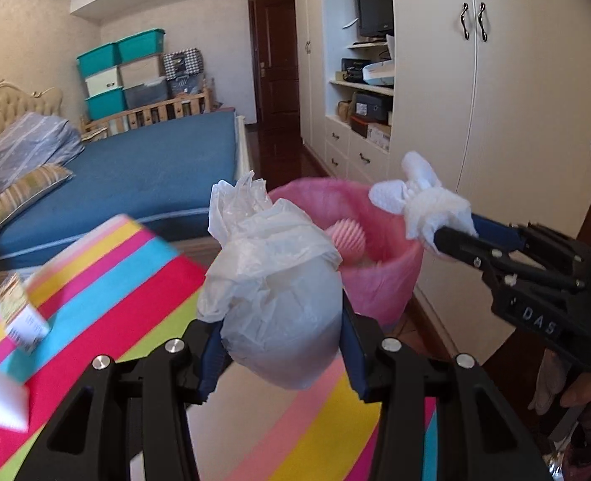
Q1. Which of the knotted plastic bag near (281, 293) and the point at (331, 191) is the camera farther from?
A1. The point at (331, 191)

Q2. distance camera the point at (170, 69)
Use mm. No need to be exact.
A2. 2253 mm

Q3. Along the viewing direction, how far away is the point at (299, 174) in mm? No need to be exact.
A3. 2295 mm

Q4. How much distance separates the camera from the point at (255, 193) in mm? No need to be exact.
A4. 132 mm

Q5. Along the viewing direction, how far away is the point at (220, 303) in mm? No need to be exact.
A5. 84 mm

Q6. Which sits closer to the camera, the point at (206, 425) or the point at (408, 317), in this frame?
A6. The point at (206, 425)

